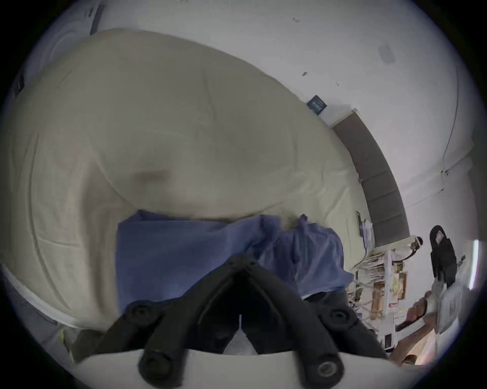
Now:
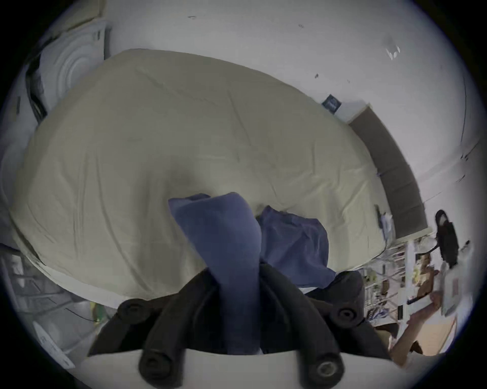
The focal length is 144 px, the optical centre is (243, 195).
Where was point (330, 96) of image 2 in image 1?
[316, 96]
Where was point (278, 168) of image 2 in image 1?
[252, 157]
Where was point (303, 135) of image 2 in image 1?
[285, 127]
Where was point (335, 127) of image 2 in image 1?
[319, 127]
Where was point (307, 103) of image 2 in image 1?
[291, 99]
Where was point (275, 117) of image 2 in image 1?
[255, 103]
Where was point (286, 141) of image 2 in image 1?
[265, 129]
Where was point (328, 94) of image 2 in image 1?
[314, 95]
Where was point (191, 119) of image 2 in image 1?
[150, 90]
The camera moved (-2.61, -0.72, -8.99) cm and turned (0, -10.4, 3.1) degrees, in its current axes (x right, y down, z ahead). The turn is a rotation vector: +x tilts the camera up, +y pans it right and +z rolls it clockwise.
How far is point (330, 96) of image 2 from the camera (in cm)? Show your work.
Same point in image 1: (316, 96)
Lens distortion: too large to triangulate
Depth by eye ≈ 89.5 cm
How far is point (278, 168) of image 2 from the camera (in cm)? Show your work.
Same point in image 1: (252, 157)
Lens distortion: small
Corrected for the turn = (252, 157) rotated by (0, 10.4, -3.1) degrees = (277, 155)
Shift in y = 155 - 168 = -13 px
Pixels from centre = 155 - 195 = -40 px
Depth = (focal length · move down - pixels from centre · move ahead) / shift = (144 · (-0.72) - (-40) · (-8.99)) / (-13) = (-103.68 - 359.6) / (-13) = -463.28 / (-13) = 35.6 cm
